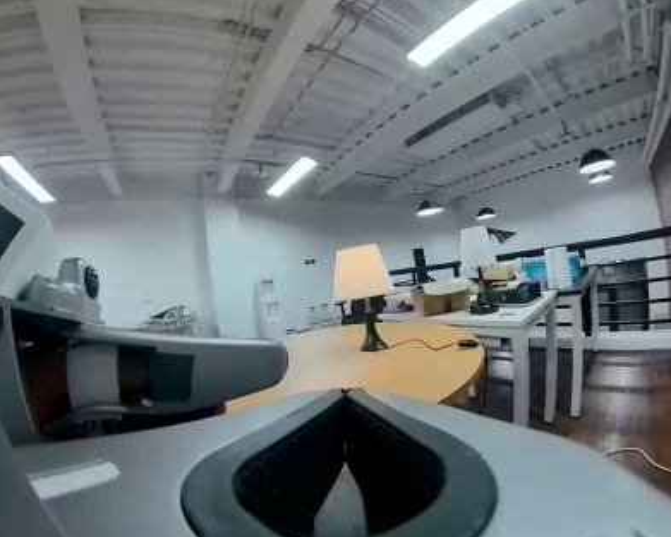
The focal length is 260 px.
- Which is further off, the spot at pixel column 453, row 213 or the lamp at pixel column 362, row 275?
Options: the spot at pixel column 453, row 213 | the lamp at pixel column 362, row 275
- the spot at pixel column 453, row 213
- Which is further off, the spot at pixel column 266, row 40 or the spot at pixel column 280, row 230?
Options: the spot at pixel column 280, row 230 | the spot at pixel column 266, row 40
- the spot at pixel column 280, row 230
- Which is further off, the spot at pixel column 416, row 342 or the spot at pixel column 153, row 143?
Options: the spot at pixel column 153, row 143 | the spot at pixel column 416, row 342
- the spot at pixel column 153, row 143
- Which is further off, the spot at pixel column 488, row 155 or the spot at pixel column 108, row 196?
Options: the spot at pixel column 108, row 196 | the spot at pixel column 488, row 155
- the spot at pixel column 488, row 155
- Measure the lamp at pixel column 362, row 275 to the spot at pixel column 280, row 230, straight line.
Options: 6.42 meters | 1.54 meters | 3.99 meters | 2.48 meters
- 3.99 meters
